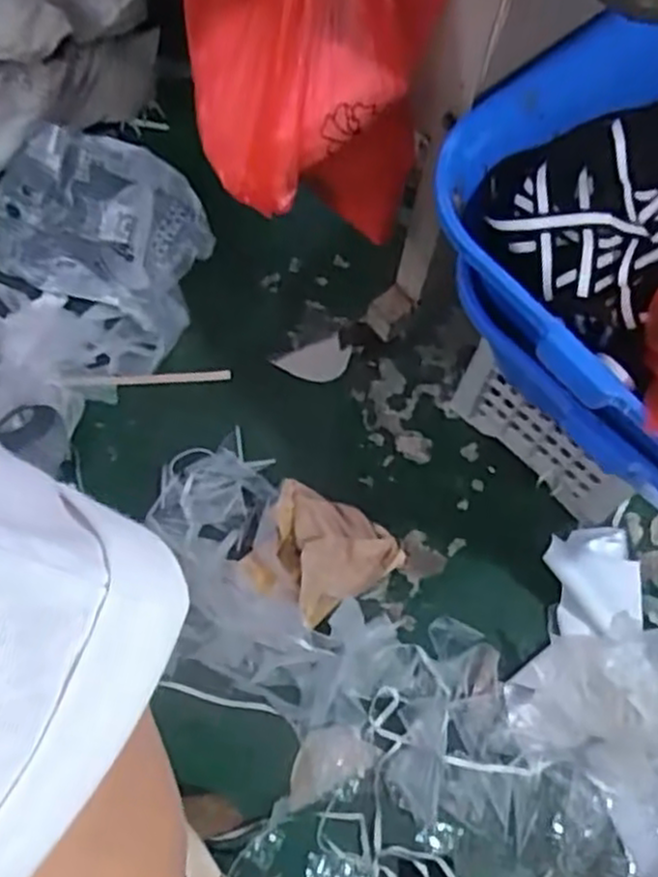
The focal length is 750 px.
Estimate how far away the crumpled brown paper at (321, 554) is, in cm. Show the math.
Endpoints: (280, 485), (396, 569)
Real span: about 21.0 cm
Apparent span = sqrt((396 - 280)^2 + (569 - 485)^2) = 143 px
Depth = focal length * real span / apparent span = 750 * 21.0 / 143 = 110.1 cm
